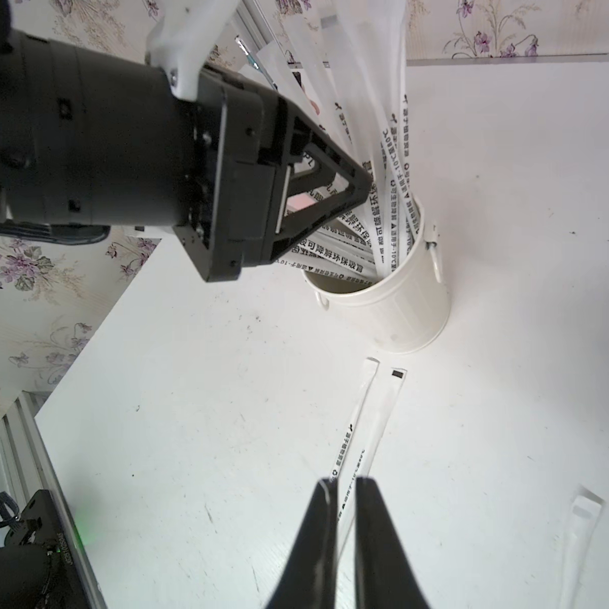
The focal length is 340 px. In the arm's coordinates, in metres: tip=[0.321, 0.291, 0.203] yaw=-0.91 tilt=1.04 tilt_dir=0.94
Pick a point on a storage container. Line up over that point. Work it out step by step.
Storage container: pixel (402, 311)
Going straight down, the gripper lands at: (453, 505)
Error right in the picture: about -0.007 m
Error up in the picture: about 0.116 m
Picture right, in the arm's axes = (cos(yaw), sin(yaw)) = (cos(-0.91), sin(-0.91)) = (0.614, -0.790)
Picture up, in the arm's axes = (-sin(yaw), cos(yaw)) = (0.790, 0.614)
Move = error right * picture right + error up * picture up = -0.007 * (0.614, -0.790) + 0.116 * (0.790, 0.614) = (0.087, 0.077) m
New position = tip + move = (0.321, 0.291) + (0.087, 0.077) = (0.408, 0.368) m
Length of the move = sqrt(0.087^2 + 0.077^2) = 0.116 m
Lined up before moving (within 0.02 m)? 0.116 >= 0.02, so no
